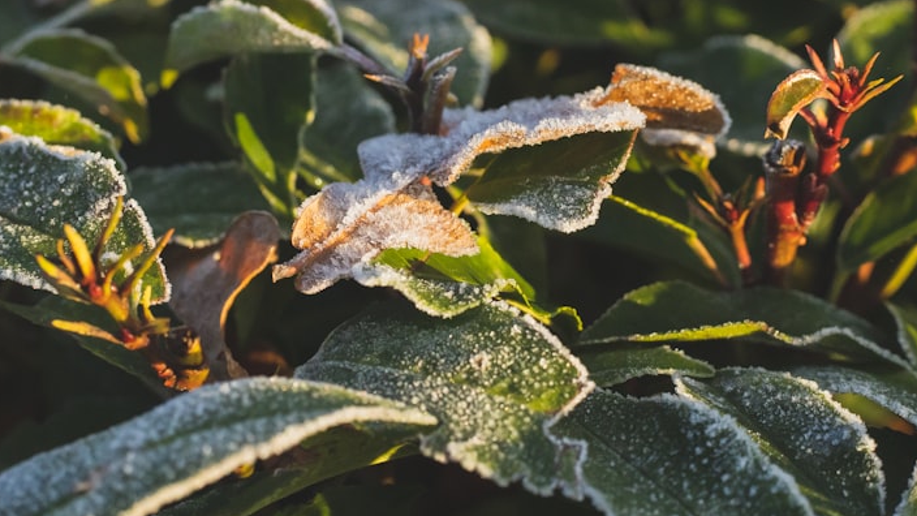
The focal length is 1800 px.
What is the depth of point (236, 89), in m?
0.294
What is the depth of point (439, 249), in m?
0.253
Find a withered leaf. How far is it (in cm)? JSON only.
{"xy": [220, 283], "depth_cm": 26.5}
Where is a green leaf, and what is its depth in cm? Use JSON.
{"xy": [120, 484], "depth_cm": 21.8}
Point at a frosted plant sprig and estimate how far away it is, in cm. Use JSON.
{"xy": [123, 301], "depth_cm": 24.0}
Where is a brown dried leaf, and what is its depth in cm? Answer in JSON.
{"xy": [367, 231], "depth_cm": 25.4}
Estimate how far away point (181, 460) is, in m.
0.219
